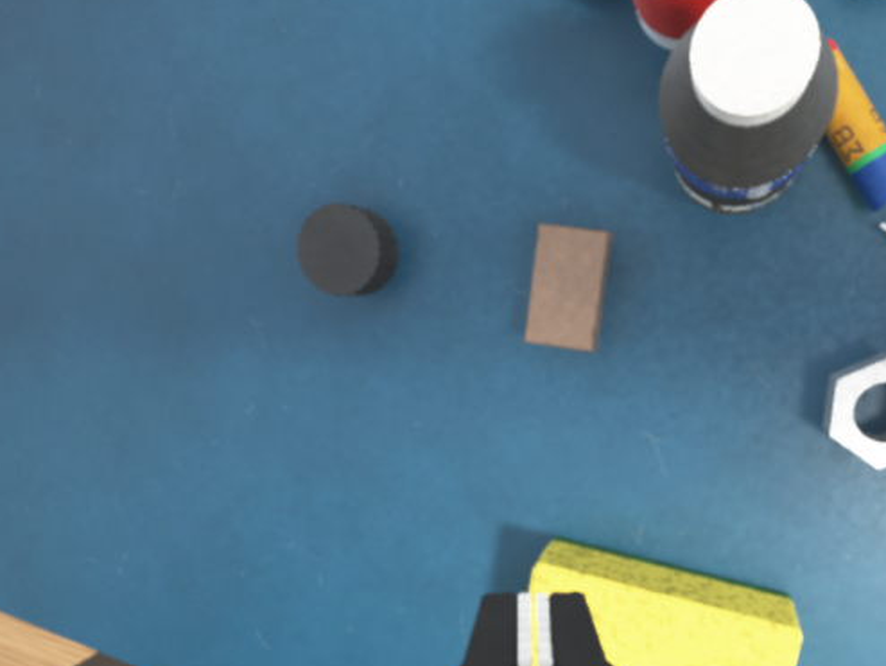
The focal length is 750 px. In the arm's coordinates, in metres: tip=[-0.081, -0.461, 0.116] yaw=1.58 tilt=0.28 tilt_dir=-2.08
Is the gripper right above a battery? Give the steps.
Battery: pixel (867, 144)
Going straight down, the gripper lands at: (639, 436)
Gap right in the picture ≈ 0.086 m
Gap up in the picture ≈ 0.117 m
Picture right, in the arm's axes = (cos(yaw), sin(yaw)) = (cos(1.58), sin(1.58)) = (-0.009, 1.000)
Picture up, in the arm's axes = (-sin(yaw), cos(yaw)) = (-1.000, -0.009)
Move = gap right × picture right + gap up × picture up = 0.086 × (-0.009, 1.000) + 0.117 × (-1.000, -0.009) = (-0.118, 0.085) m
Target = tip + move = (-0.081, -0.461) + (-0.118, 0.085) = (-0.199, -0.376) m
Distance to move = √((-0.118)² + 0.085²) = 0.145 m
Lined up (within 0.02 m)? 0.145 ≥ 0.02, so no
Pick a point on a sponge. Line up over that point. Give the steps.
Sponge: pixel (686, 641)
Going straight down, the gripper lands at: (639, 436)
Gap right in the picture ≈ 0.021 m
Gap up in the picture ≈ -0.076 m
Picture right, in the arm's axes = (cos(yaw), sin(yaw)) = (cos(1.58), sin(1.58)) = (-0.009, 1.000)
Picture up, in the arm's axes = (-sin(yaw), cos(yaw)) = (-1.000, -0.009)
Move = gap right × picture right + gap up × picture up = 0.021 × (-0.009, 1.000) + (-0.076) × (-1.000, -0.009) = (0.076, 0.022) m
Target = tip + move = (-0.081, -0.461) + (0.076, 0.022) = (-0.005, -0.439) m
Distance to move = √(0.076² + 0.022²) = 0.079 m
Lined up already (within 0.02 m)? 0.079 ≥ 0.02, so no
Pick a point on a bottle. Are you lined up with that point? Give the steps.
Bottle: pixel (743, 97)
Going straight down, the gripper lands at: (639, 436)
Gap right in the picture ≈ 0.037 m
Gap up in the picture ≈ 0.110 m
Picture right, in the arm's axes = (cos(yaw), sin(yaw)) = (cos(1.58), sin(1.58)) = (-0.009, 1.000)
Picture up, in the arm's axes = (-sin(yaw), cos(yaw)) = (-1.000, -0.009)
Move = gap right × picture right + gap up × picture up = 0.037 × (-0.009, 1.000) + 0.110 × (-1.000, -0.009) = (-0.110, 0.036) m
Target = tip + move = (-0.081, -0.461) + (-0.110, 0.036) = (-0.191, -0.425) m
Distance to move = √((-0.110)² + 0.036²) = 0.116 m
Lined up (within 0.02 m)? 0.116 ≥ 0.02, so no
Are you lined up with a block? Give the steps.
Block: pixel (567, 288)
Going straight down, the gripper lands at: (639, 436)
Gap right in the picture ≈ -0.029 m
Gap up in the picture ≈ 0.066 m
Picture right, in the arm's axes = (cos(yaw), sin(yaw)) = (cos(1.58), sin(1.58)) = (-0.009, 1.000)
Picture up, in the arm's axes = (-sin(yaw), cos(yaw)) = (-1.000, -0.009)
Move = gap right × picture right + gap up × picture up = -0.029 × (-0.009, 1.000) + 0.066 × (-1.000, -0.009) = (-0.066, -0.030) m
Target = tip + move = (-0.081, -0.461) + (-0.066, -0.030) = (-0.147, -0.491) m
Distance to move = √((-0.066)² + (-0.030)²) = 0.072 m
Lined up (within 0.02 m)? 0.072 ≥ 0.02, so no
